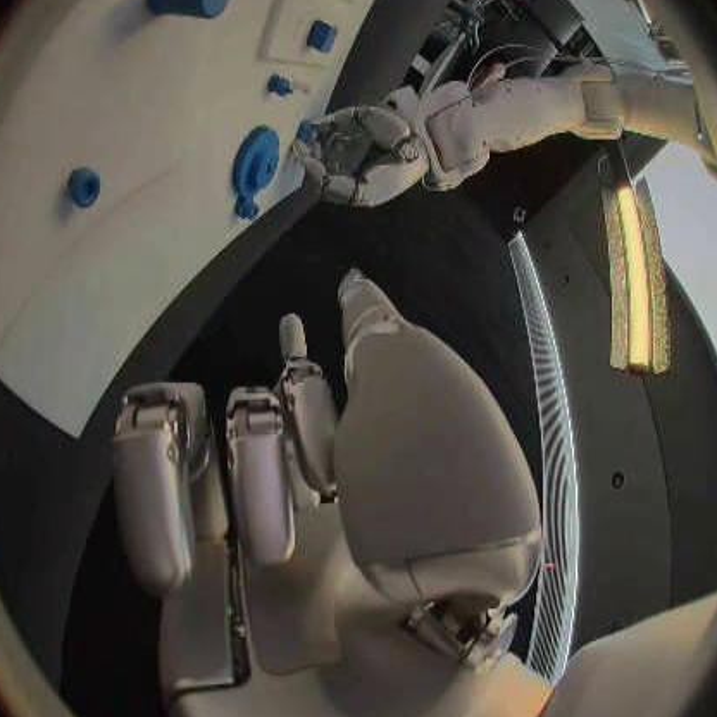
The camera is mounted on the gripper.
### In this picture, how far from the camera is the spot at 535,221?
1941 millimetres

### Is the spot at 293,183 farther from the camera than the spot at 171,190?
yes

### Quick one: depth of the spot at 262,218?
296 millimetres

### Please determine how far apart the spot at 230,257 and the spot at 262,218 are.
73 millimetres

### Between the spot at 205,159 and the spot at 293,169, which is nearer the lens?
the spot at 205,159

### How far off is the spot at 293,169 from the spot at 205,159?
184 millimetres

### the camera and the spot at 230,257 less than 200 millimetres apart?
no

